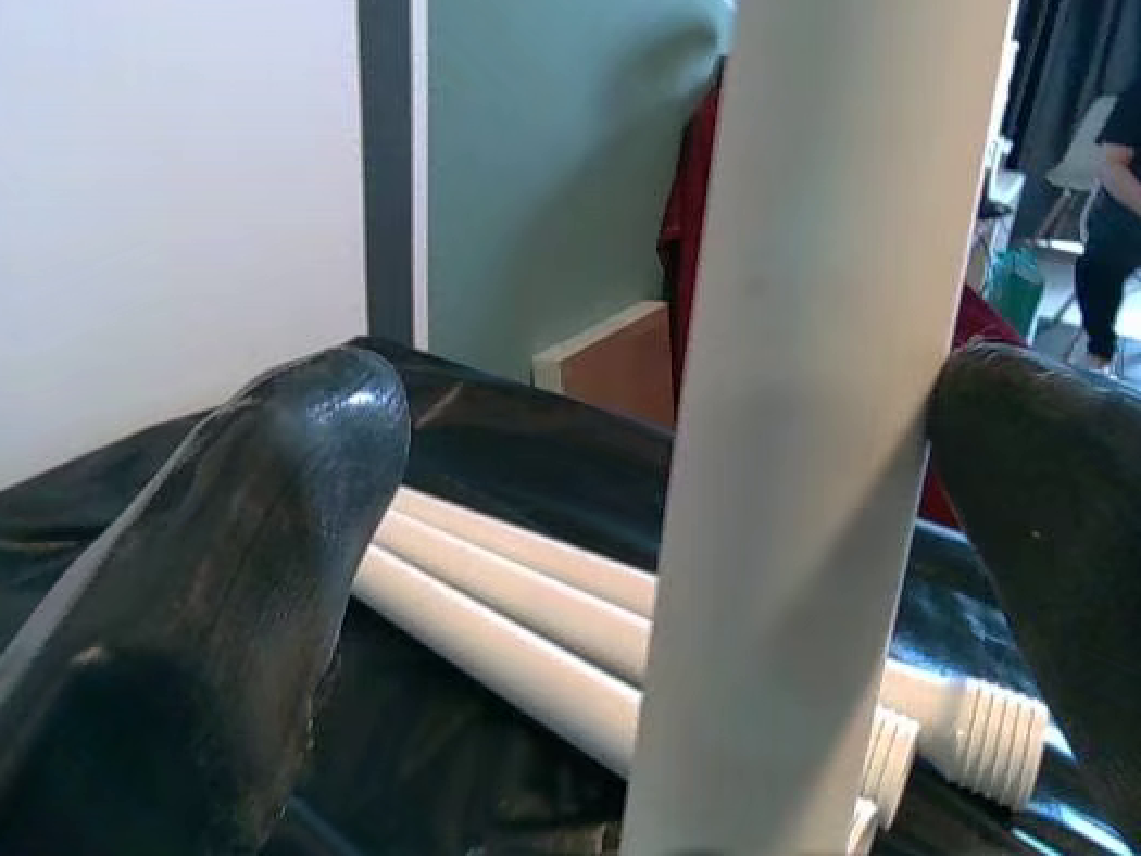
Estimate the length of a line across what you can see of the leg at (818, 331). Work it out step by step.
Real span ≈ 2.7 cm
Edges: (694, 315), (946, 349)
Span in the image = √((946 - 694)² + (349 - 315)²) = 254 px
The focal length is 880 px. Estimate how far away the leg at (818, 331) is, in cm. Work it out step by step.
Distance from the camera = focal length × real span / span in the image = 880 × 2.7 / 254 = 9.4 cm
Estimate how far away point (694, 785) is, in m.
0.102
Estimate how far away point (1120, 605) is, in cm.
6.7
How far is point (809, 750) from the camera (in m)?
0.099
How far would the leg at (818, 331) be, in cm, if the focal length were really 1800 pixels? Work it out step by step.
Distance from the camera = focal length × real span / span in the image = 1800 × 2.7 / 254 = 19.1 cm
